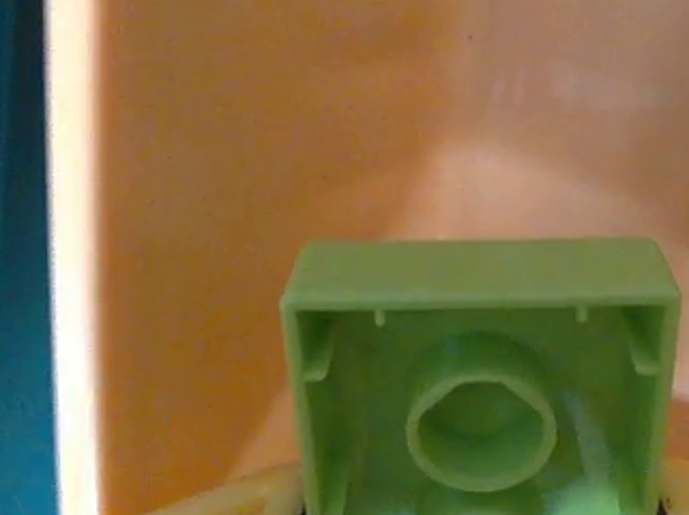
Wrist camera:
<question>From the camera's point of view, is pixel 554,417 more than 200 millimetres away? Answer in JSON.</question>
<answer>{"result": false}</answer>
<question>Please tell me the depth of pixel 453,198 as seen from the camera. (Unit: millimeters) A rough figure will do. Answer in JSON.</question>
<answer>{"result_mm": 121}</answer>
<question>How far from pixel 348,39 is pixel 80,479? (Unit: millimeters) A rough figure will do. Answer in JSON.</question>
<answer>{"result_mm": 55}</answer>
